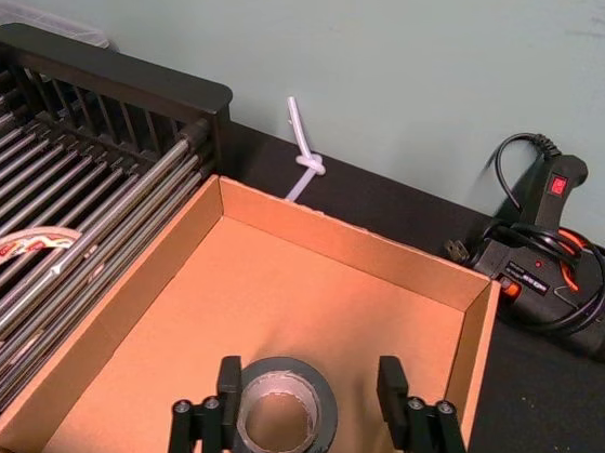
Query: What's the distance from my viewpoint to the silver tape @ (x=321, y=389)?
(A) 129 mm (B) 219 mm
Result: B
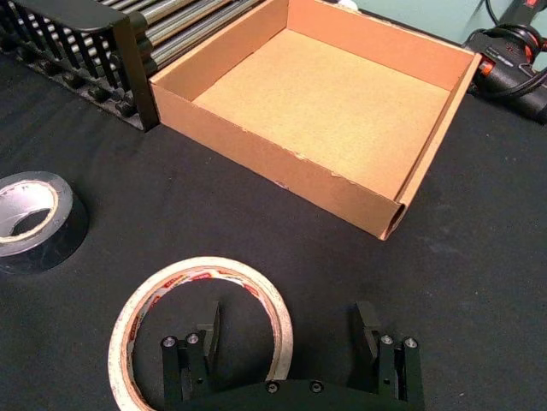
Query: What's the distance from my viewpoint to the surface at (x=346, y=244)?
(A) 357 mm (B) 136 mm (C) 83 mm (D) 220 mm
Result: D
